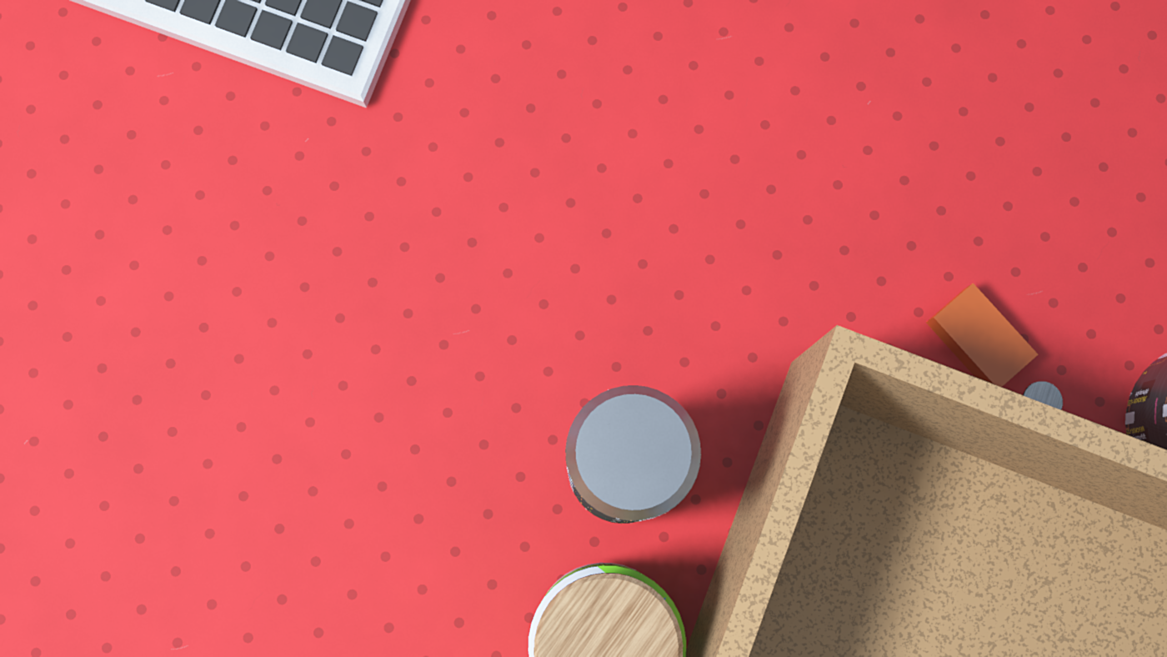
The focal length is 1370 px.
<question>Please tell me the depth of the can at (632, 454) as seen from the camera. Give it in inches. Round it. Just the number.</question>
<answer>21</answer>
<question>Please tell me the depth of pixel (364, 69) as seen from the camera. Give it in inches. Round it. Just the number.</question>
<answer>27</answer>
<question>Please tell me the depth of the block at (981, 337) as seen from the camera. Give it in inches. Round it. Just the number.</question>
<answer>26</answer>
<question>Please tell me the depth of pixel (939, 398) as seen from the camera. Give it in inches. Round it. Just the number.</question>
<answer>22</answer>
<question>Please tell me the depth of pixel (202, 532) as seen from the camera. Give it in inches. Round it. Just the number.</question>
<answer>26</answer>
